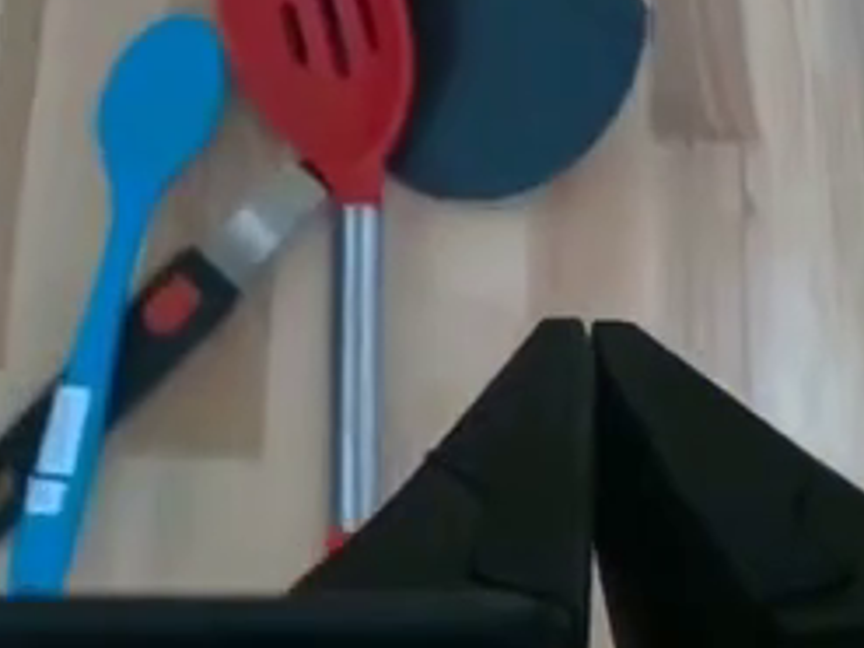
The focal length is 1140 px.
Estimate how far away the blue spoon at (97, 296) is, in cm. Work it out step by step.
Real size ≈ 18.6 cm
Opposite edges: (10, 559), (192, 14)
Size in pixels = √((192 − 10)² + (559 − 14)²) = 575 px
Depth = focal length × real size ÷ size in pixels = 1140 × 18.6 ÷ 575 = 36.9 cm
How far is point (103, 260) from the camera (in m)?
0.369
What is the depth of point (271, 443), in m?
0.380
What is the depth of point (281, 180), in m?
0.391
